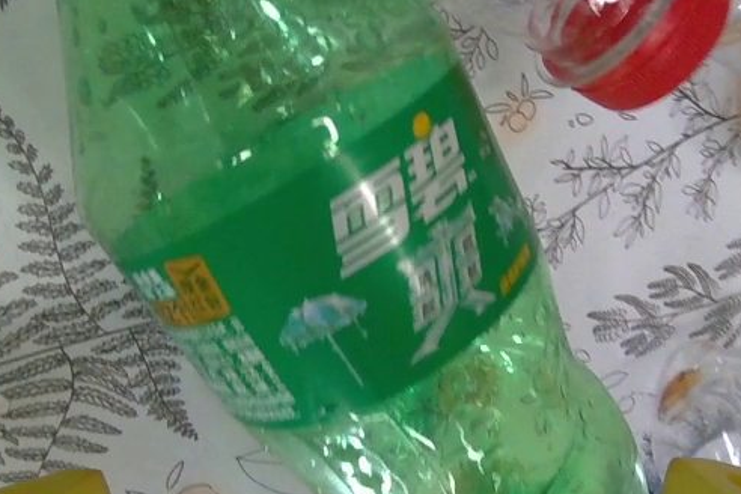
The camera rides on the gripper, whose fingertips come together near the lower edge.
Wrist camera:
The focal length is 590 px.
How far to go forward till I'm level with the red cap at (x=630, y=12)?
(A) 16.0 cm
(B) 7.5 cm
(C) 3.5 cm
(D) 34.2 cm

C

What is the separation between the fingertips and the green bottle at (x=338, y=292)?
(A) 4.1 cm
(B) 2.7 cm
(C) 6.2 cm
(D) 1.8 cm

A

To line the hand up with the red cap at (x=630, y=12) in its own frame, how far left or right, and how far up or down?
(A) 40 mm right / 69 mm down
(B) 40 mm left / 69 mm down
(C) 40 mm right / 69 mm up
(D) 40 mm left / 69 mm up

C

